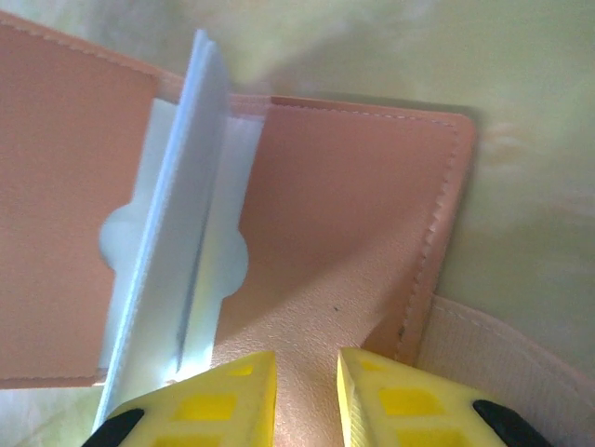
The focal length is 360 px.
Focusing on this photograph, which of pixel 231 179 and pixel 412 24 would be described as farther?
pixel 231 179

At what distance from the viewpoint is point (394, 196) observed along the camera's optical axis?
0.091 meters

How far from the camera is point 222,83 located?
0.117 metres

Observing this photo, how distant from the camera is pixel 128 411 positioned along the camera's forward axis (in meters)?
0.064

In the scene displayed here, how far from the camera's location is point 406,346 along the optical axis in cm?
8.8

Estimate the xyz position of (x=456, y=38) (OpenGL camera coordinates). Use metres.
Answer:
(0.037, 0.044, -0.085)

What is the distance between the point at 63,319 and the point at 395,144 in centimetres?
11.7

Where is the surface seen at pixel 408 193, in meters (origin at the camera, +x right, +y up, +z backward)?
(0.027, 0.008, -0.089)

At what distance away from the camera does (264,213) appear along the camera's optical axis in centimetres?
11.2

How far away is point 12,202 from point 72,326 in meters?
0.043

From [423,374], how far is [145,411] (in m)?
0.054

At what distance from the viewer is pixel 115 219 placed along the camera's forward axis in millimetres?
116

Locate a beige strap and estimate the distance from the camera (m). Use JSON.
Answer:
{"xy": [507, 349], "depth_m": 0.077}

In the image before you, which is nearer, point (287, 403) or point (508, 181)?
point (508, 181)

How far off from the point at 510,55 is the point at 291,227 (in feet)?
0.224

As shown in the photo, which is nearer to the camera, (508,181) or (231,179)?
(508,181)

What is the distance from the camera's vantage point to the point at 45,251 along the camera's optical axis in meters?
0.111

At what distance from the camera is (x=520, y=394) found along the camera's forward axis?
75 mm
